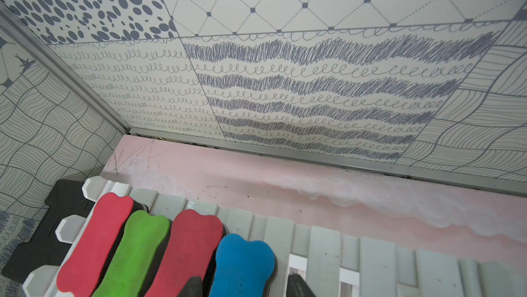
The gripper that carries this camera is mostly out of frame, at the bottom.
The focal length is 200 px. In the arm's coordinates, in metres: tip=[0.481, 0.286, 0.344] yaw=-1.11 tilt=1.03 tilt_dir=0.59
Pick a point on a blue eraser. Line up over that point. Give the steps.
Blue eraser: at (245, 270)
Going straight down, the gripper lands at: (250, 288)
Gap right in the picture ~ -0.004 m
Gap up in the picture ~ 0.008 m
Picture right, in the arm's axes = (cos(yaw), sin(yaw)) = (cos(-1.11), sin(-1.11)) = (0.445, -0.896)
Picture up, in the arm's axes = (-sin(yaw), cos(yaw)) = (0.896, 0.445)
Move = gap right * picture right + gap up * picture up = -0.004 * (0.445, -0.896) + 0.008 * (0.896, 0.445) = (0.005, 0.007) m
New position = tip + move = (0.481, 0.286) + (0.005, 0.007) = (0.486, 0.293) m
Length of the move = sqrt(0.005**2 + 0.007**2) = 0.009 m
Lined up before the move (within 0.02 m)? 0.009 < 0.02, so yes
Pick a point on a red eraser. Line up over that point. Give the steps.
Red eraser: at (81, 273)
Going straight down, the gripper lands at: (250, 288)
Gap right in the picture ~ -0.123 m
Gap up in the picture ~ 0.009 m
Picture right, in the arm's axes = (cos(yaw), sin(yaw)) = (cos(-1.11), sin(-1.11)) = (0.445, -0.896)
Picture up, in the arm's axes = (-sin(yaw), cos(yaw)) = (0.896, 0.445)
Move = gap right * picture right + gap up * picture up = -0.123 * (0.445, -0.896) + 0.009 * (0.896, 0.445) = (-0.047, 0.114) m
New position = tip + move = (0.481, 0.286) + (-0.047, 0.114) = (0.434, 0.400) m
Length of the move = sqrt((-0.047)**2 + 0.114**2) = 0.123 m
Lined up before the move (within 0.02 m)? 0.123 >= 0.02, so no
